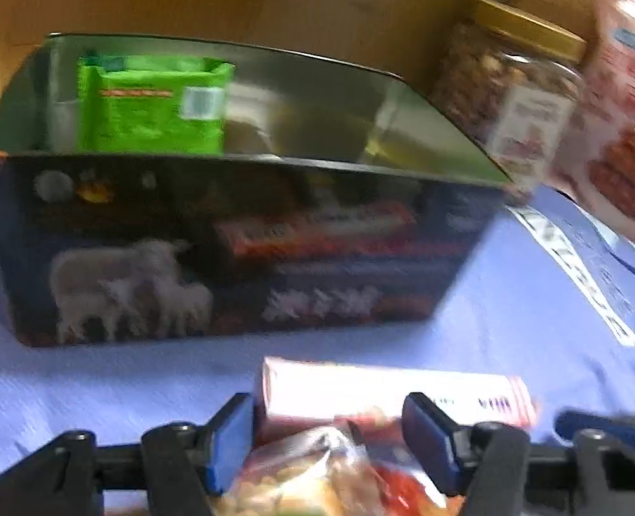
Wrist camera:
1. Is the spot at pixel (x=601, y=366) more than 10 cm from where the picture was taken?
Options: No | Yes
Yes
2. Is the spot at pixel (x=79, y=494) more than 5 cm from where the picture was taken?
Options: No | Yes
Yes
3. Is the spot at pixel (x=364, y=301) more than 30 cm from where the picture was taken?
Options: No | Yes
No
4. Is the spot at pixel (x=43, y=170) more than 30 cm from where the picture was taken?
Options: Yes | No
No
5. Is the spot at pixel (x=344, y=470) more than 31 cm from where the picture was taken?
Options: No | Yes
No
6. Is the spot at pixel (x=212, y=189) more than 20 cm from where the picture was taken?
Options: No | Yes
No
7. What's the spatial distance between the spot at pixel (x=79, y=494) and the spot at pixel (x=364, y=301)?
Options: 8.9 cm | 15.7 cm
15.7 cm
